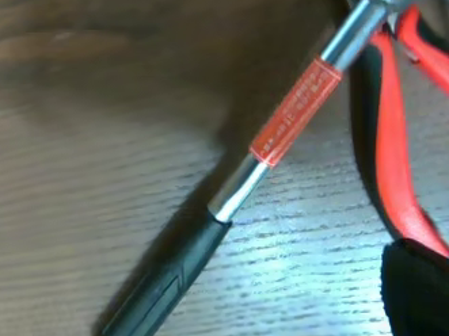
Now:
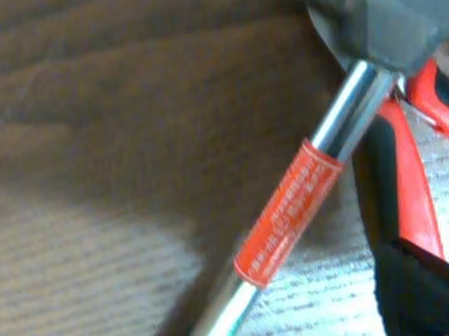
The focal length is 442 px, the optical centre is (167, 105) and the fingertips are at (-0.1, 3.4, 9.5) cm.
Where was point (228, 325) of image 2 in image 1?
[240, 196]
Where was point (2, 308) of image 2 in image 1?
[51, 182]
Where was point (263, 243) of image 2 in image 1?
[275, 130]
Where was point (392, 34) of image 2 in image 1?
out of view
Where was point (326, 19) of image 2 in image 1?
out of view
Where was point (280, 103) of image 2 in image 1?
[298, 33]
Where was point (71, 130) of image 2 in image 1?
[130, 41]
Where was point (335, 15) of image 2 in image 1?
out of view
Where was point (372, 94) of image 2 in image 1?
[369, 22]
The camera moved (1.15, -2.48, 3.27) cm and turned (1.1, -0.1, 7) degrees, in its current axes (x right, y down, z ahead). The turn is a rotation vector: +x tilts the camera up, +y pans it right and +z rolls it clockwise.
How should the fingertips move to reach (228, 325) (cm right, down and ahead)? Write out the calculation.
Match in image 1: (240, 196)
Lens distortion: small
Corrected for the turn = (240, 196) rotated by (-1.1, 0.1, -7) degrees = (252, 195)
Parallax in y = 195 - 325 = -130 px
Pixels from centre = 195 - 105 = 90 px
Depth = (focal length * move down - pixels from centre * move ahead) / parallax = (442 * (-2.48) - 90 * 3.27) / (-130) = (-1096.16 - 294.3) / (-130) = -1390.46 / (-130) = 10.7 cm
Right of the camera = (x - centre x) * depth / focal length = (228 - 167) * 10.7 / 442 = 1.5 cm
Down from the camera = (y - centre y) * depth / focal length = (325 - 105) * 10.7 / 442 = 5.3 cm
From the fingertips = (right, down, depth) - fingertips = (1.5, 5.3, 10.7) - (-0.1, 3.4, 9.5) = (1.6, 1.9, 1.2) cm
Between the fingers? no
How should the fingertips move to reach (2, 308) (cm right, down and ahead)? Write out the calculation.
Match in image 1: (51, 182)
Lens distortion: small
Corrected for the turn = (51, 182) rotated by (-1.1, 0.1, -7) degrees = (62, 204)
Parallax in y = 204 - 308 = -104 px
Pixels from centre = 204 - 105 = 99 px
Depth = (focal length * move down - pixels from centre * move ahead) / parallax = (442 * (-2.48) - 99 * 3.27) / (-104) = (-1096.16 - 323.73) / (-104) = -1419.89 / (-104) = 13.7 cm
Right of the camera = (x - centre x) * depth / focal length = (2 - 167) * 13.7 / 442 = -5.1 cm
Down from the camera = (y - centre y) * depth / focal length = (308 - 105) * 13.7 / 442 = 6.3 cm
From the fingertips = (right, down, depth) - fingertips = (-5.1, 6.3, 13.7) - (-0.1, 3.4, 9.5) = (-5.0, 2.9, 4.2) cm
Between the fingers? no
